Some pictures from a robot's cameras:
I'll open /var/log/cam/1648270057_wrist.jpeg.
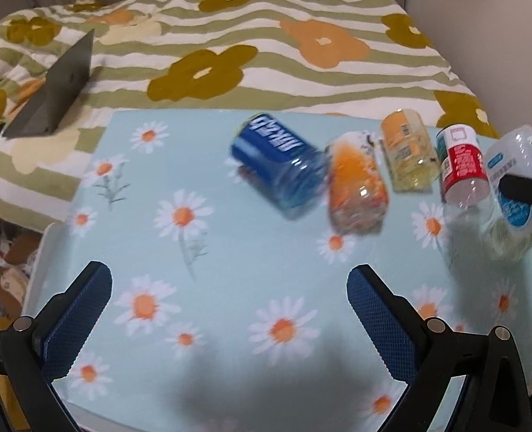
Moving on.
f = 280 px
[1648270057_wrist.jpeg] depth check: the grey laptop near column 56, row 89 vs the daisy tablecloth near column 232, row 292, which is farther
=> the grey laptop
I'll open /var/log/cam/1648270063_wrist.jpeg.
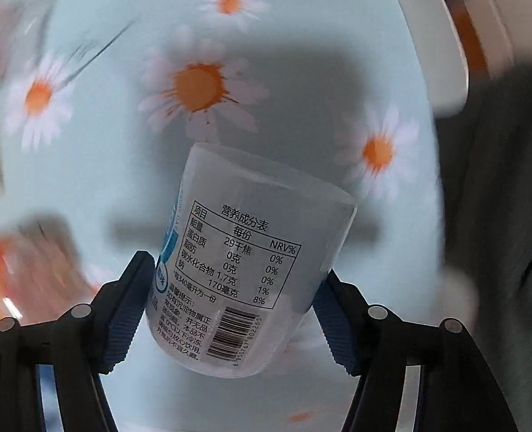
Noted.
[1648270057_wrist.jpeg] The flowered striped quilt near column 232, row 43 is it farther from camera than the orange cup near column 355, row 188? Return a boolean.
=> true
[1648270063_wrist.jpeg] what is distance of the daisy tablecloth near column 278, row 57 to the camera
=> ~12.9 cm
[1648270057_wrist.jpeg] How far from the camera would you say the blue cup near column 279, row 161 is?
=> ~25.1 cm
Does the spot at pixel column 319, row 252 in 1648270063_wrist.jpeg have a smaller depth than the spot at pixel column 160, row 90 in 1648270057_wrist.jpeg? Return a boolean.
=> true
